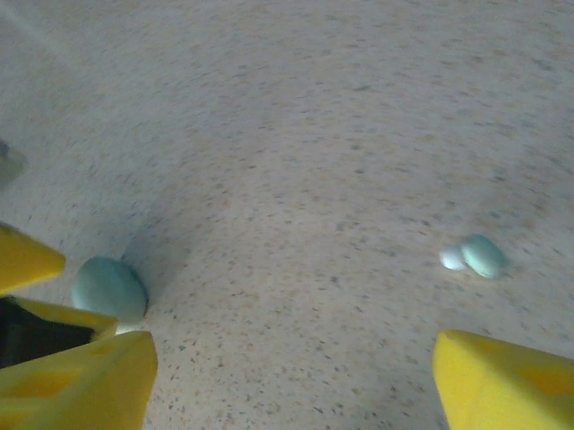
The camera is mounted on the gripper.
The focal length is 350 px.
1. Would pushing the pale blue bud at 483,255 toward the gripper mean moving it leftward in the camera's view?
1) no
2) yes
2)
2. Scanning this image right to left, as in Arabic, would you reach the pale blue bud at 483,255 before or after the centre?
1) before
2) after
1)
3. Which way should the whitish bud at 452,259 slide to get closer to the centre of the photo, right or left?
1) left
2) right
1)
